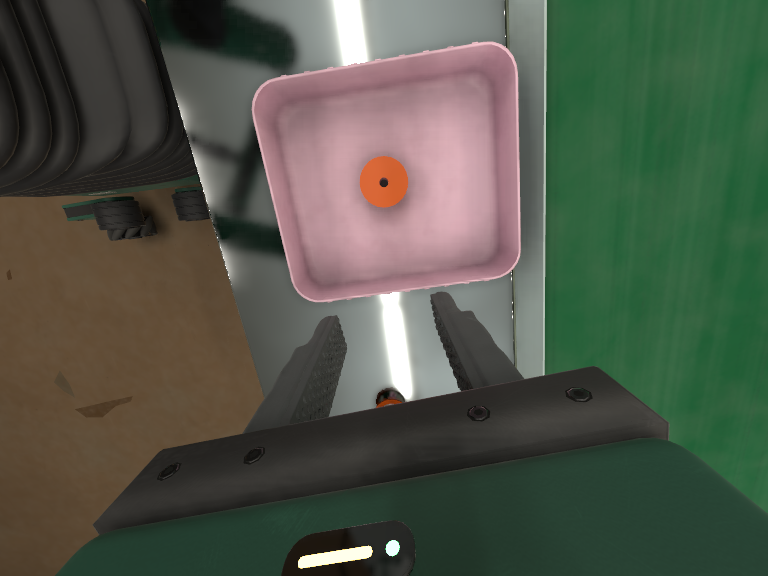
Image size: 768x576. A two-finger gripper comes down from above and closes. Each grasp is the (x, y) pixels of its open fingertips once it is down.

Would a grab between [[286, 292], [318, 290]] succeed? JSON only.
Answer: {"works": false, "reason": "finger_hits_object"}

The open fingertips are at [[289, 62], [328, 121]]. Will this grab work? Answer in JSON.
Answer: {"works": true}

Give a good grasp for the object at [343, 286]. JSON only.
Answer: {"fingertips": [[393, 47], [393, 107]]}

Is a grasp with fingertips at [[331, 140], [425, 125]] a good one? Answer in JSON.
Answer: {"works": false, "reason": "misses"}

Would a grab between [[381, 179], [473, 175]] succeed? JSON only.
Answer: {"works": false, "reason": "finger_hits_object"}

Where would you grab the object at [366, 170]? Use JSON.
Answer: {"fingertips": [[350, 193], [419, 173]]}

